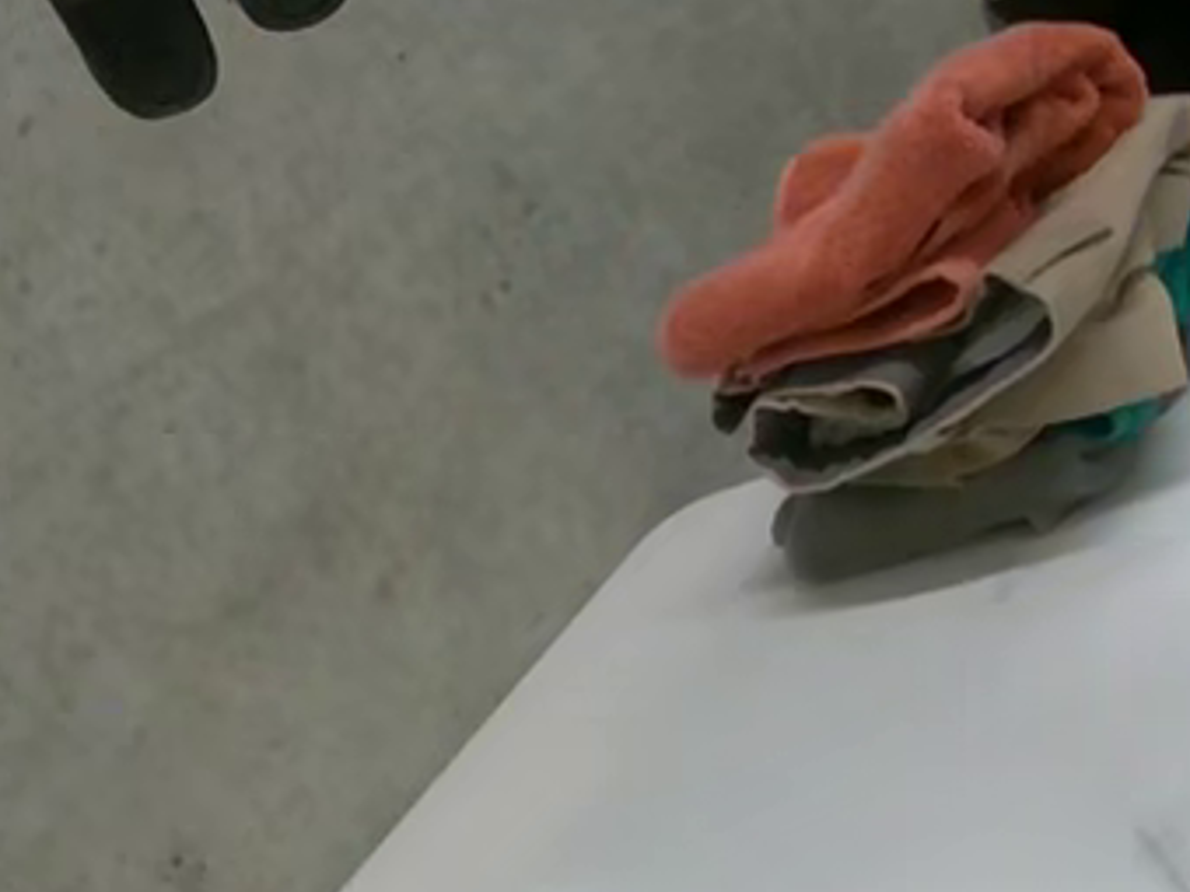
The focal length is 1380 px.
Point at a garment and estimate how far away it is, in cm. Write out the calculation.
Location: (897, 218)
Edge pixels: (754, 383), (1064, 26)
Span in pixels = sqrt((1064 - 754)^2 + (383 - 26)^2) = 473 px
Real span: about 22.5 cm
Distance = focal length * real span / span in pixels = 1380 * 22.5 / 473 = 65.6 cm
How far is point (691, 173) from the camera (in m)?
1.197
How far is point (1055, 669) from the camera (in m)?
0.537
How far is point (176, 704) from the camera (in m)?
0.734
